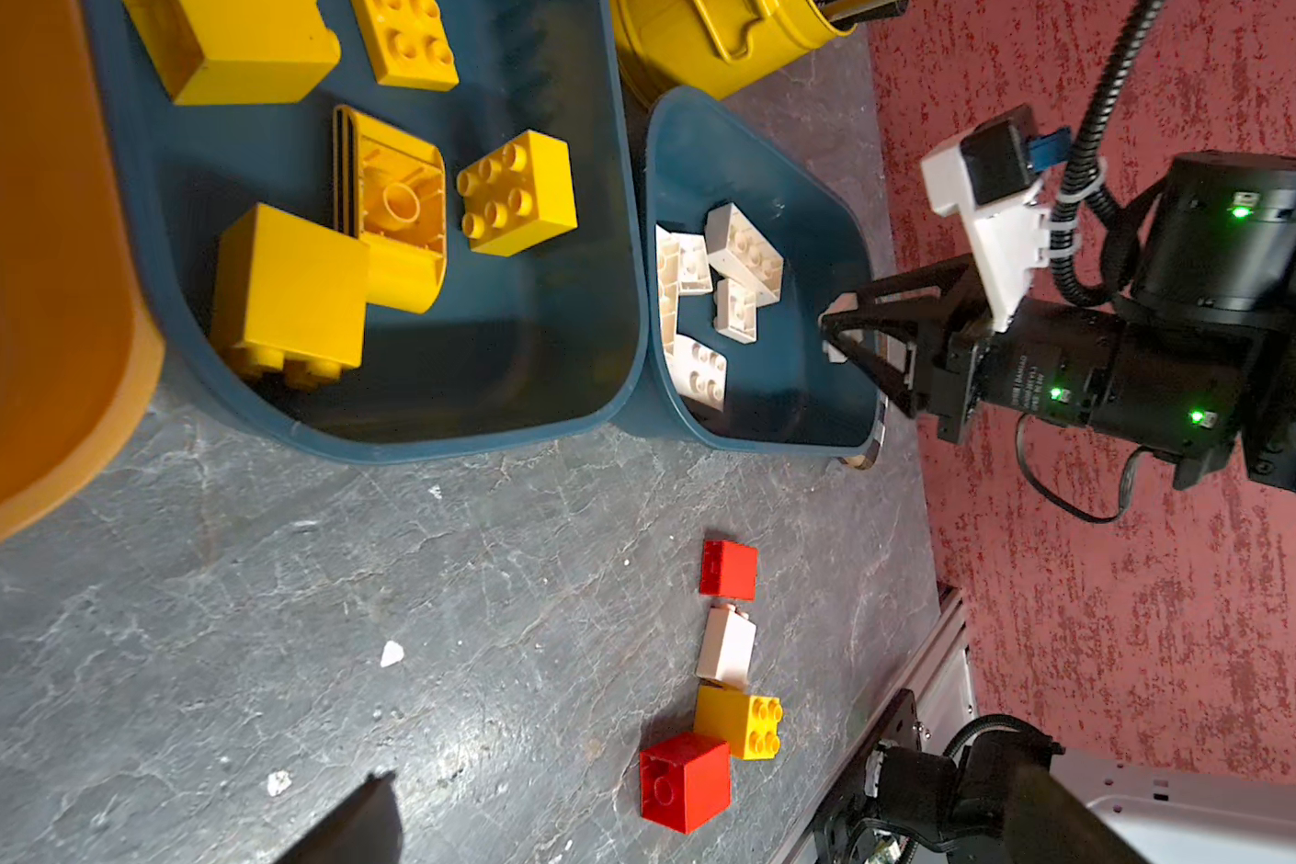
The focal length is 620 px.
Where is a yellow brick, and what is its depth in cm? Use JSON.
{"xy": [518, 191], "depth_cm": 23.9}
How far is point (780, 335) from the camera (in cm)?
46.9
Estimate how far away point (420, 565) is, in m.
0.25
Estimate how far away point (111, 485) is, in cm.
17.7
